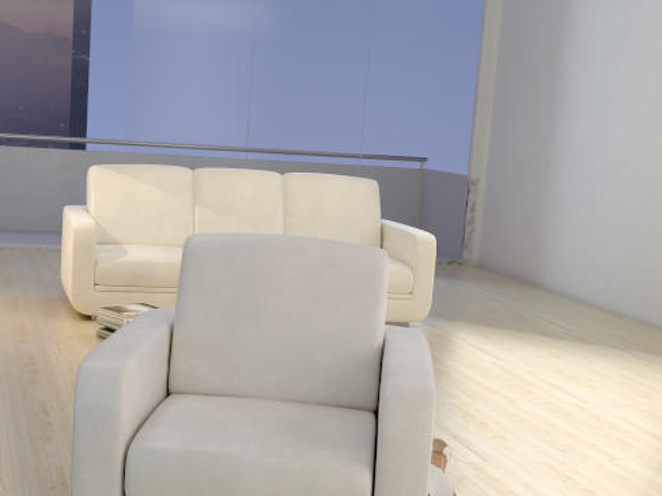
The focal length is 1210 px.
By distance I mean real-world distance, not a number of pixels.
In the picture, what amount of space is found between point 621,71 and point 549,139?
1.09m

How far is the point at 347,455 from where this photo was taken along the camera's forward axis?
3058 millimetres

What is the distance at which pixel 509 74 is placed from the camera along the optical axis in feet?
33.9

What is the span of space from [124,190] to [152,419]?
4.20 meters

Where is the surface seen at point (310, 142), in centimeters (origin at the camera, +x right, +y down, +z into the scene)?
(-18, -89, 1024)

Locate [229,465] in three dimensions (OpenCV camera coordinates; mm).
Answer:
(-257, 550, 3011)

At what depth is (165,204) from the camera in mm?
7340

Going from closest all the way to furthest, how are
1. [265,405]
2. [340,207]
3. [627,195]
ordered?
[265,405], [340,207], [627,195]

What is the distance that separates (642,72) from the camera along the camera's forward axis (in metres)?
8.36

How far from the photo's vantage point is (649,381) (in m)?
6.21

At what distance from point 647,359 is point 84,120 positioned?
1209 cm

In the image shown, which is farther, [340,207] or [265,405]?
[340,207]

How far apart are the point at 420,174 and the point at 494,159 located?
0.64 metres

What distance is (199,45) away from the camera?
32.4 ft

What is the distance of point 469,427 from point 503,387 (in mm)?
856

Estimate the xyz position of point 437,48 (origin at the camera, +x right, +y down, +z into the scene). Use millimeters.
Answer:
(896, -1696, 10467)

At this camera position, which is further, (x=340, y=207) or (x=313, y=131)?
(x=313, y=131)

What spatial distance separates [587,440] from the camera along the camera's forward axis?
490 centimetres

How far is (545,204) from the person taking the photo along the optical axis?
31.5 feet

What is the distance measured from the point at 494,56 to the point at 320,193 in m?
3.52

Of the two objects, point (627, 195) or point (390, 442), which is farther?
point (627, 195)

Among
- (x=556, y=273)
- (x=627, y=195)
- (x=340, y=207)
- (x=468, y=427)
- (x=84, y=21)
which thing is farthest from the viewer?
(x=84, y=21)

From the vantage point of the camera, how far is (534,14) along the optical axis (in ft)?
32.6
